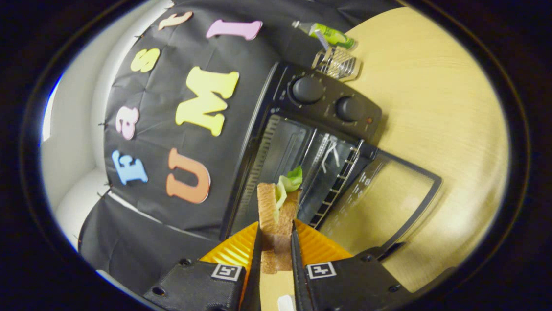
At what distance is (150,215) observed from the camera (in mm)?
736

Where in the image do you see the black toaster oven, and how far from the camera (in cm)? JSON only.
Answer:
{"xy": [315, 107], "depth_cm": 18.2}

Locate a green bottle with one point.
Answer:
[331, 34]

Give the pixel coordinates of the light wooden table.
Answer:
(438, 107)

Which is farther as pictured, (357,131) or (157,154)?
(157,154)

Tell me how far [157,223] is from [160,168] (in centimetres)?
46.3

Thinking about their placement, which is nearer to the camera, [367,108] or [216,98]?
[367,108]

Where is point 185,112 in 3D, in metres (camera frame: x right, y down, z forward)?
(-0.463, -0.252, 0.680)

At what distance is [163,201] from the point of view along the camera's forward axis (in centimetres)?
75.0

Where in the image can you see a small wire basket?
(337, 62)

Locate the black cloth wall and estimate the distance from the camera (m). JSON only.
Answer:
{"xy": [165, 176], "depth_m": 0.734}

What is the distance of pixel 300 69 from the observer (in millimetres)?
166

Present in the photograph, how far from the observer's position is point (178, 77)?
24.34 inches

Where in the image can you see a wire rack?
(335, 176)

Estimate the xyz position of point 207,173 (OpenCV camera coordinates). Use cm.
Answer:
(-35.2, 10.2, 75.0)

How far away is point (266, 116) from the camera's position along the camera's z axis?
180 mm

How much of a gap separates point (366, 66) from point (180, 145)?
866 millimetres

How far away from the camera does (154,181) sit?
73.1 centimetres

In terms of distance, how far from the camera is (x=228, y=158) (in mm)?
741

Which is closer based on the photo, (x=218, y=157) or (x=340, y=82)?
(x=340, y=82)

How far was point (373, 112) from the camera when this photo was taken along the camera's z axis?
0.197 metres

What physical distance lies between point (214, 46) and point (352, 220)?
959 millimetres

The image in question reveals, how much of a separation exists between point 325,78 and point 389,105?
134 mm
